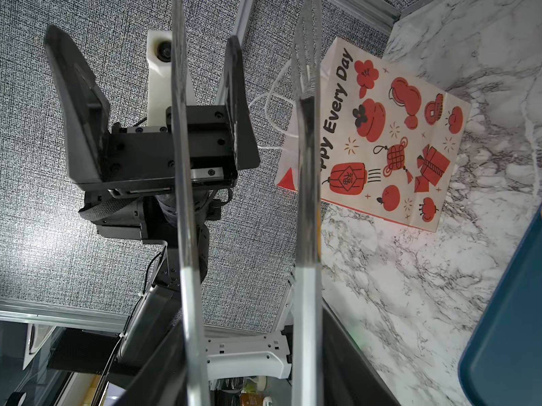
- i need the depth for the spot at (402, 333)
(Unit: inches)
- 16.5 in
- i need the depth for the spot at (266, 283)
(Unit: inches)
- 31.5 in
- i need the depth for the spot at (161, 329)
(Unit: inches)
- 12.9 in
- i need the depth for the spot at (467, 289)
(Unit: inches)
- 13.8 in
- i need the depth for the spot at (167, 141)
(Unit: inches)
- 6.5 in
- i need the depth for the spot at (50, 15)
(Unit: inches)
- 18.3 in
